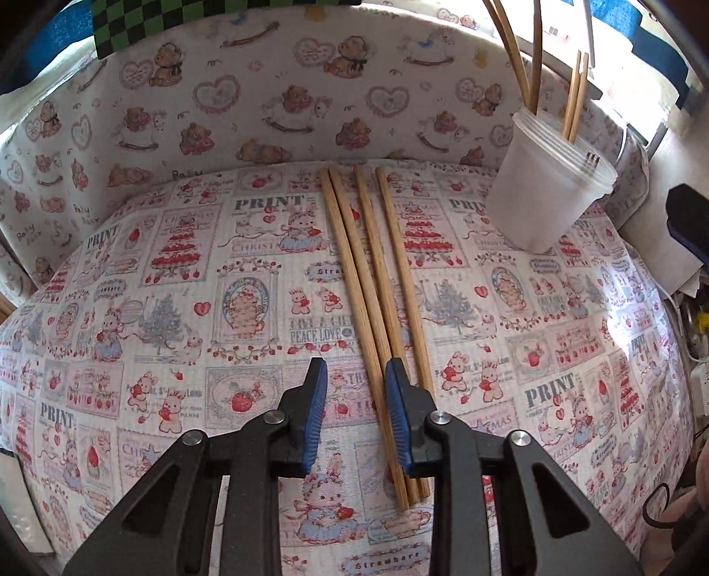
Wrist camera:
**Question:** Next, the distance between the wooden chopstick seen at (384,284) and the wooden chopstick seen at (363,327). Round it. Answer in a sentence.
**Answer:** From the wooden chopstick seen at (384,284) to the wooden chopstick seen at (363,327) it is 3 centimetres.

